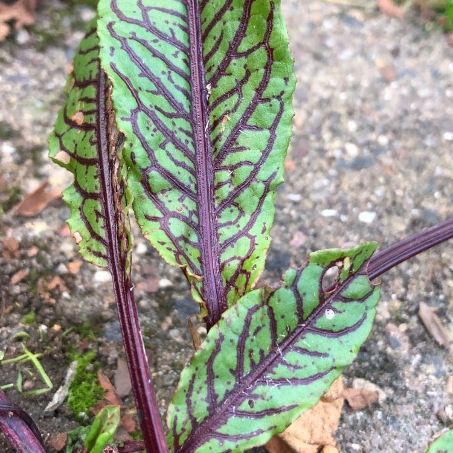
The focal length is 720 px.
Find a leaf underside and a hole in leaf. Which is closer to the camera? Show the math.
Leaf underside: pixel (92, 161), depth ≈ 17.2 cm
Hole in leaf: pixel (330, 277), depth ≈ 19.6 cm
Comparison: 17.2 < 19.6
Answer: leaf underside
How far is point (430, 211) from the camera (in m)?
0.214
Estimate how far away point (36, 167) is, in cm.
21.2
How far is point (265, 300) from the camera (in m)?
0.160
